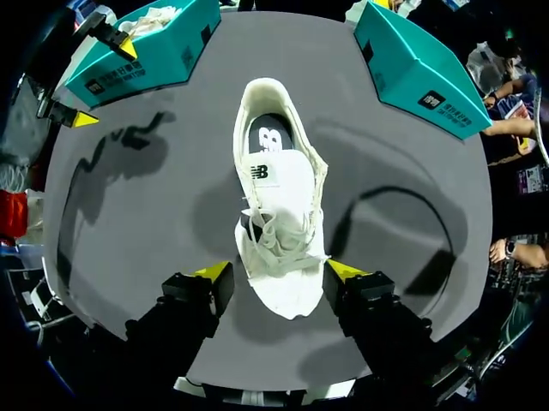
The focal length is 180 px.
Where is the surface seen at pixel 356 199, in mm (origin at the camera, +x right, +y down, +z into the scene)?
(122, 3, 268)

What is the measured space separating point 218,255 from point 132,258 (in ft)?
0.561

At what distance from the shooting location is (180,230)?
0.244 meters

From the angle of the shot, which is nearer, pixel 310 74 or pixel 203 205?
pixel 203 205

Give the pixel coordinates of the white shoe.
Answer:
(280, 188)

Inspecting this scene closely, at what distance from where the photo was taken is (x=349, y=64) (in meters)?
0.312

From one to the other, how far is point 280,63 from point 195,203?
1.022ft

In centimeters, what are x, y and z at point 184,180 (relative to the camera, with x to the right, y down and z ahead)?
(-14.7, -2.6, 25.5)

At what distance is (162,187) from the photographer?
250 millimetres

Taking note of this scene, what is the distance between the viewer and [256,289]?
196mm

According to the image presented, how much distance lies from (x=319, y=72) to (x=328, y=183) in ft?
0.775

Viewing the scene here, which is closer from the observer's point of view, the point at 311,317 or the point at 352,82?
the point at 311,317

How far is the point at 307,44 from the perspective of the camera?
12.33 inches

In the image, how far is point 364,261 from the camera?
0.256 m

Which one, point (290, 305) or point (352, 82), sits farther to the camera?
point (352, 82)

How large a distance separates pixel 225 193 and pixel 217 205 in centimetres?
2.1

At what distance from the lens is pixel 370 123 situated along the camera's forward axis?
0.291 metres

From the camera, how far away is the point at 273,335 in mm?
229
